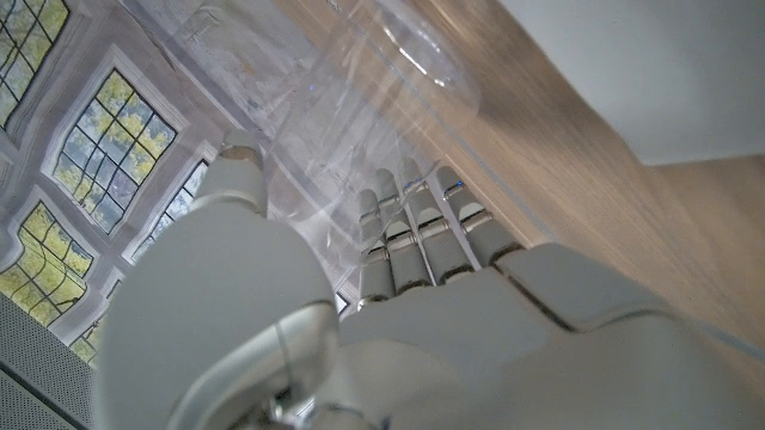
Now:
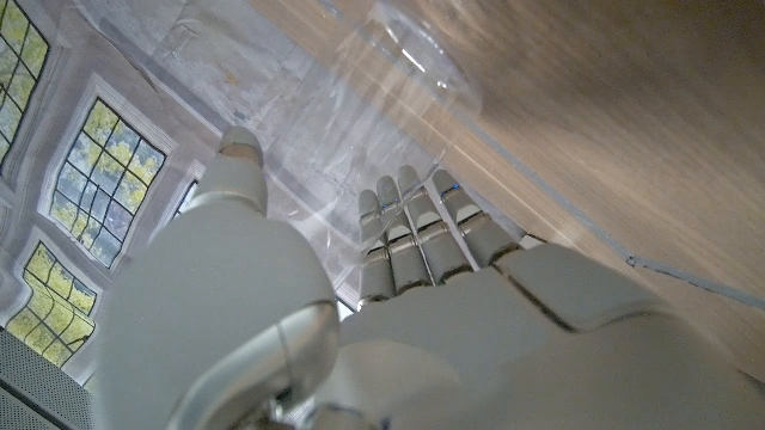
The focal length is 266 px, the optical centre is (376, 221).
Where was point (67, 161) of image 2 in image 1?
[76, 126]
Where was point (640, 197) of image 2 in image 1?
[581, 219]
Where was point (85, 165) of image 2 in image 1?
[94, 132]
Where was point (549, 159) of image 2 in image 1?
[521, 182]
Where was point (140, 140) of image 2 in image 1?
[153, 114]
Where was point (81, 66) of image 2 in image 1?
[101, 36]
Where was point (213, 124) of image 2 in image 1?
[226, 109]
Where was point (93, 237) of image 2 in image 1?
[96, 202]
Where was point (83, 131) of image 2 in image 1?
[95, 99]
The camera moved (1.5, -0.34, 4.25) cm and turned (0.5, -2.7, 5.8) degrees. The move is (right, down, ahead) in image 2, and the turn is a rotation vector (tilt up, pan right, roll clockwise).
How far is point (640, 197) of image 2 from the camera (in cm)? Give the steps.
Match in image 1: (581, 219)
Lens distortion: small
Corrected for the turn = (581, 219) rotated by (-0.5, 2.7, -5.8) degrees = (600, 199)
Parallax in x = 600 - 640 = -40 px
Pixels from centre = 600 - 376 = 224 px
Depth = (focal length * move right - pixels from centre * move ahead) / parallax = (266 * 1.5 - 224 * 4.25) / (-40) = (399 - 952) / (-40) = -553 / (-40) = 13.8 cm
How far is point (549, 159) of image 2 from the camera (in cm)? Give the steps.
Match in image 1: (521, 182)
Lens distortion: small
Corrected for the turn = (521, 182) rotated by (-0.5, 2.7, -5.8) degrees = (533, 168)
Parallax in x = 533 - 549 = -16 px
Pixels from centre = 533 - 376 = 157 px
Depth = (focal length * move right - pixels from centre * move ahead) / parallax = (266 * 1.5 - 157 * 4.25) / (-16) = (399 - 667.25) / (-16) = -268.25 / (-16) = 16.8 cm
